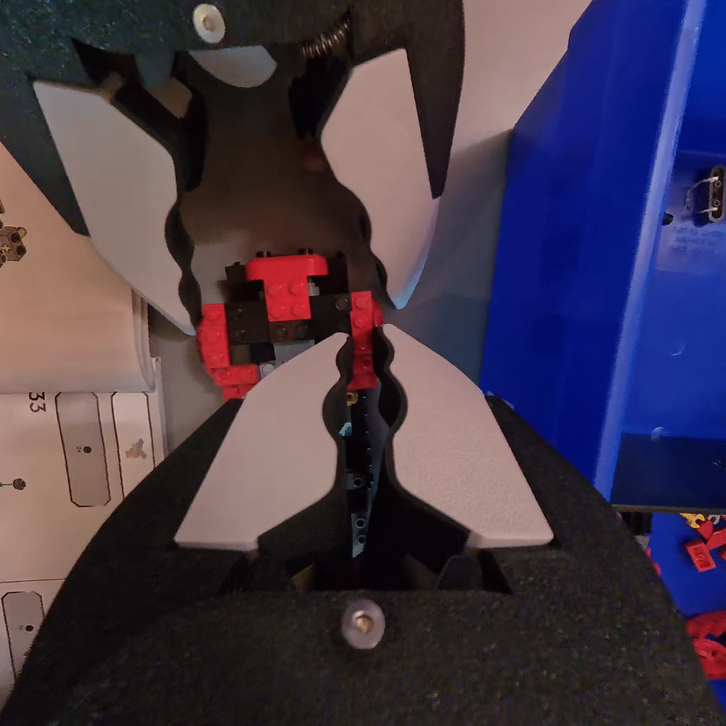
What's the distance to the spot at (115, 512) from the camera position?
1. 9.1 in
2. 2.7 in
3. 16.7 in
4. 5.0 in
2. 2.7 in
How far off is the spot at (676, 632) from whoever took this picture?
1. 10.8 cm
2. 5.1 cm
2. 5.1 cm
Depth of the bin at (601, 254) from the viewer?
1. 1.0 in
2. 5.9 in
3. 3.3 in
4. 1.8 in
3. 3.3 in
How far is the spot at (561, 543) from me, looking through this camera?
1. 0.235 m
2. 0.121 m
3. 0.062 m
3. 0.062 m
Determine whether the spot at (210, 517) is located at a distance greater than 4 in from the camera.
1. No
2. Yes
1. No
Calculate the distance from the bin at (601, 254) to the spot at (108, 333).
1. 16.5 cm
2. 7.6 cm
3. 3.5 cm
1. 16.5 cm
